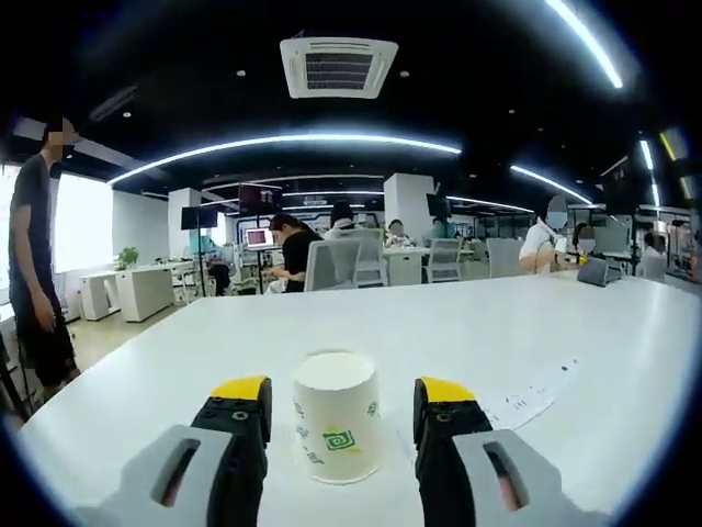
Is the point at (357, 192) nearer to the camera than the point at (323, 119), or the other way round? Answer in a sentence. The point at (323, 119) and the point at (357, 192) differ in depth, and the closer of them is the point at (323, 119).
Is the point at (342, 191) nearer to the camera than the point at (431, 136), or the other way round? Answer in a sentence. The point at (431, 136) and the point at (342, 191) differ in depth, and the closer of them is the point at (431, 136).
Is the point at (227, 124) nearer to the camera than the point at (521, 163), or the other way round? Answer in a sentence. The point at (521, 163) and the point at (227, 124) differ in depth, and the closer of them is the point at (227, 124).
Camera distance of the point at (359, 81), in feet? Answer in a sentence. Measured from the camera, the point at (359, 81) is 5.7 feet away.
